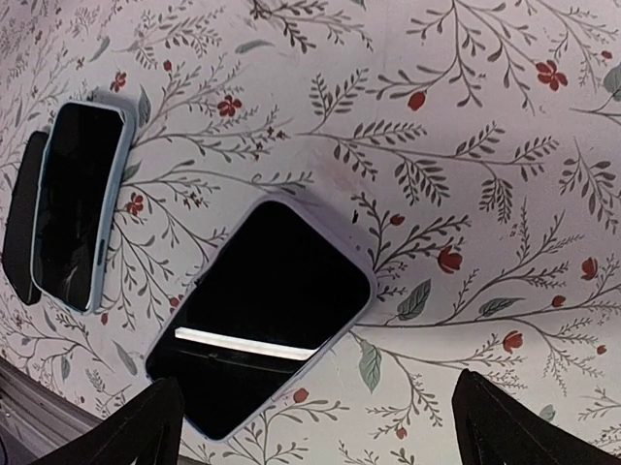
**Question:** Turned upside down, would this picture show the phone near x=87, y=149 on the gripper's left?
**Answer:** no

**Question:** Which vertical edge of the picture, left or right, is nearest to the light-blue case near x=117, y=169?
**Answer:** left

